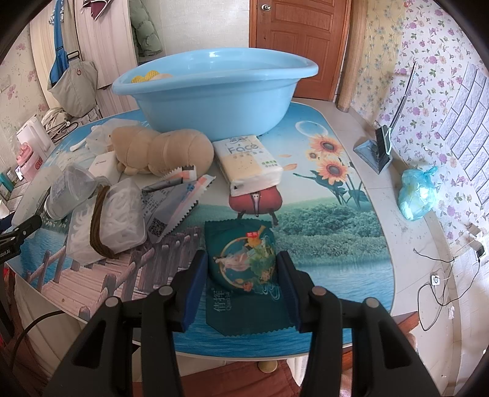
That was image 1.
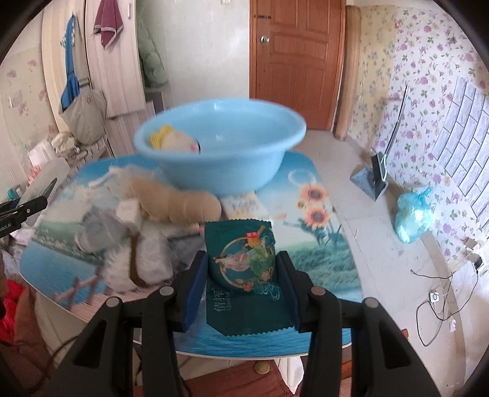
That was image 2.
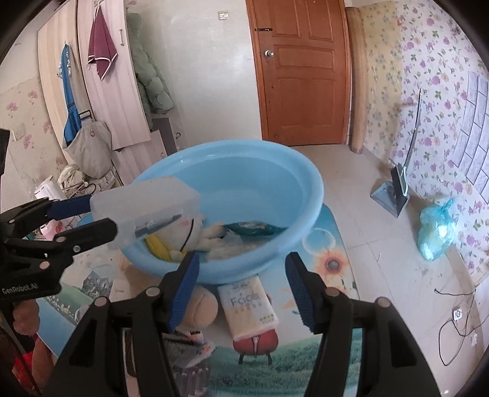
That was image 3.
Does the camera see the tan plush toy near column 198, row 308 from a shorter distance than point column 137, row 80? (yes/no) yes
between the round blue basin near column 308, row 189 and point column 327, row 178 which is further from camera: point column 327, row 178
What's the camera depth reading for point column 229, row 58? around 43.5 inches
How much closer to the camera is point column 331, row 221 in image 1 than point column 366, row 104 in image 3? 40.5 inches
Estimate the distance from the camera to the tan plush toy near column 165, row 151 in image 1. around 5.4 inches
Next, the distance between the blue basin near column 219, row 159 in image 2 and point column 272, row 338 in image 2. around 6.6 inches
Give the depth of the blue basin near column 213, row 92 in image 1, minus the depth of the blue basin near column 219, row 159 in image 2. -1.6 inches
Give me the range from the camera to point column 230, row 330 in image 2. around 3.5 inches
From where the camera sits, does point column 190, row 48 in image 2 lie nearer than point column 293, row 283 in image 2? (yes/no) no
